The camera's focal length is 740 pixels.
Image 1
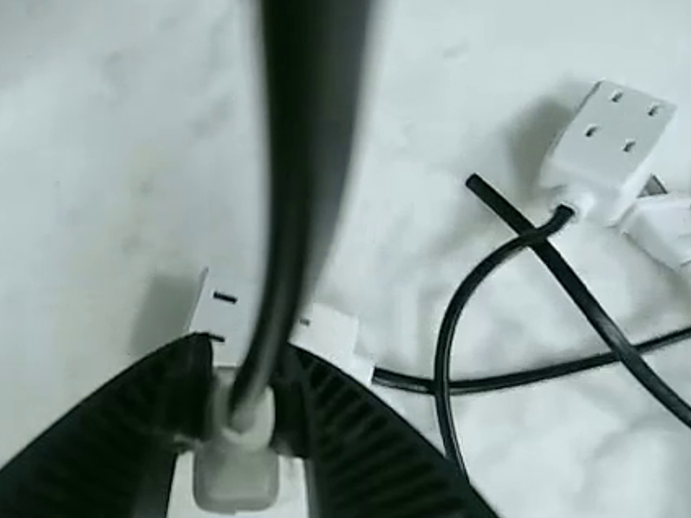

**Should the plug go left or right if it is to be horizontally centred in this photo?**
left

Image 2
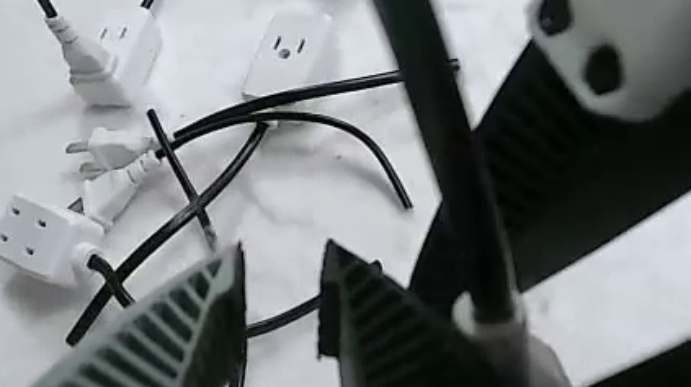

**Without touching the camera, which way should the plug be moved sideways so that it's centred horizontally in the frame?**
right

